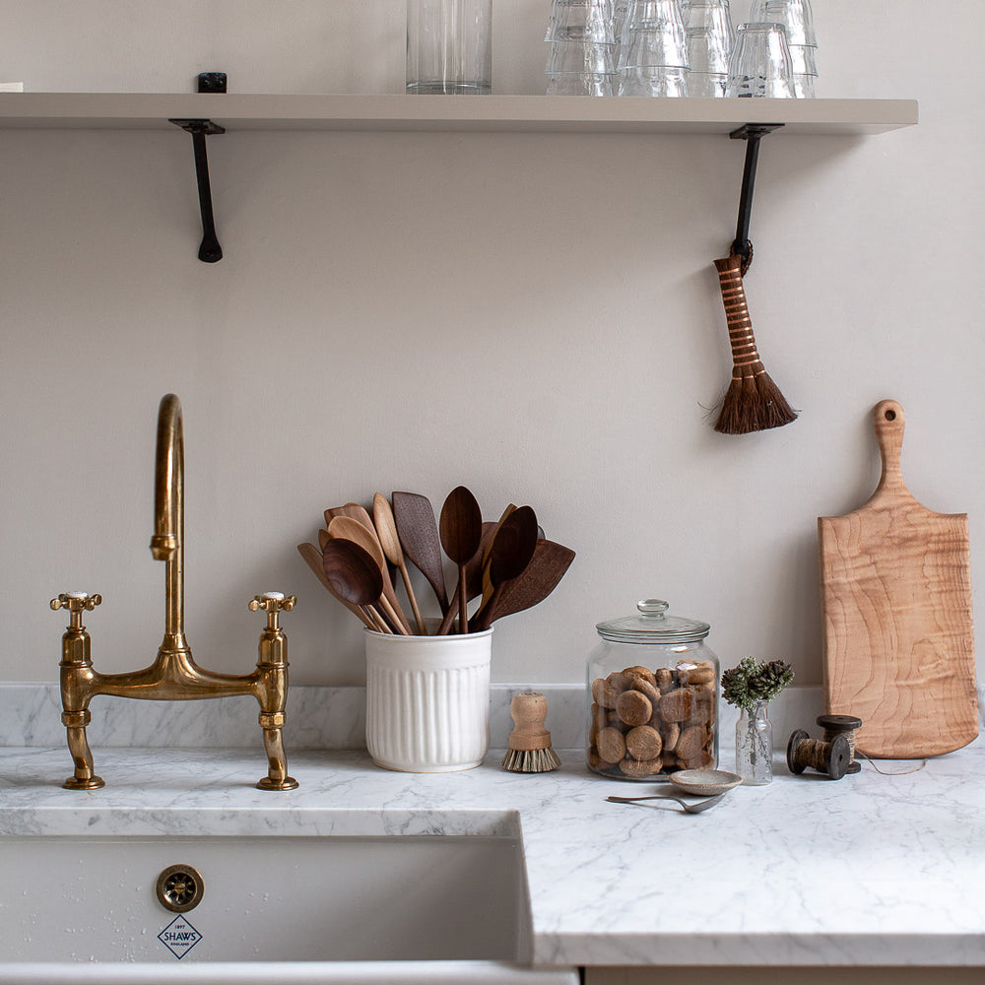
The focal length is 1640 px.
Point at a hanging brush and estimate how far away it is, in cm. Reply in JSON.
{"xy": [747, 364], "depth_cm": 172.5}
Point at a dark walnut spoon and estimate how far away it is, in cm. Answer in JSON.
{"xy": [461, 541], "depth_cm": 168.9}
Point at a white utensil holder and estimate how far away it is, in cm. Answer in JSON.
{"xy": [427, 700], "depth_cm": 163.7}
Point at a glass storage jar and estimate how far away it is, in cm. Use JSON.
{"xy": [651, 695], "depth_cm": 160.8}
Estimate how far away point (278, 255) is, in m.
1.74
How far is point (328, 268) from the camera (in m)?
1.74
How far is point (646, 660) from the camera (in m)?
1.66
